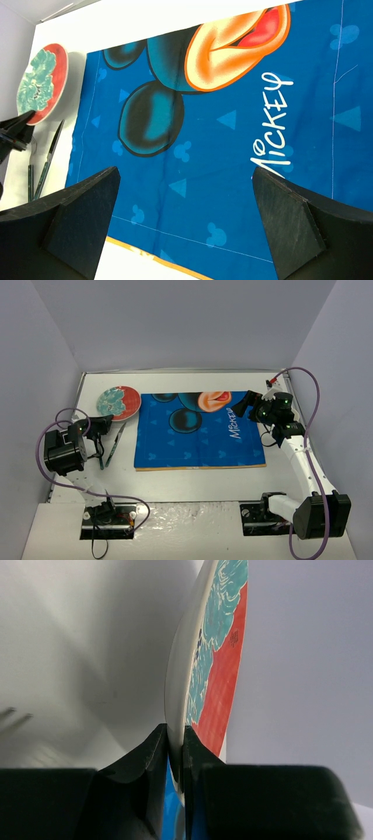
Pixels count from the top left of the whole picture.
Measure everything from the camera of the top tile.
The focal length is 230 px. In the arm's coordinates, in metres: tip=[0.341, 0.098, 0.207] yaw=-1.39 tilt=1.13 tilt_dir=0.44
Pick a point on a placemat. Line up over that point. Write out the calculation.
Placemat: at (233, 146)
Spot straight below the gripper: (257, 179)
Error right in the image ≈ -0.032 m
Error up in the image ≈ 0.051 m
Image right, in the arm's axes = (cos(yaw), sin(yaw)) = (cos(-1.39), sin(-1.39)) = (0.180, -0.984)
Image up, in the arm's axes = (-sin(yaw), cos(yaw)) = (0.984, 0.180)
Move = error right × image right + error up × image up = -0.032 × (0.180, -0.984) + 0.051 × (0.984, 0.180) = (0.044, 0.041) m
Goal = tip + move = (0.341, 0.098) + (0.044, 0.041) = (0.385, 0.139) m
Distance to move = √(0.044² + 0.041²) = 0.060 m
Lined up before moving (within 0.02 m)? 0.060 ≥ 0.02, so no
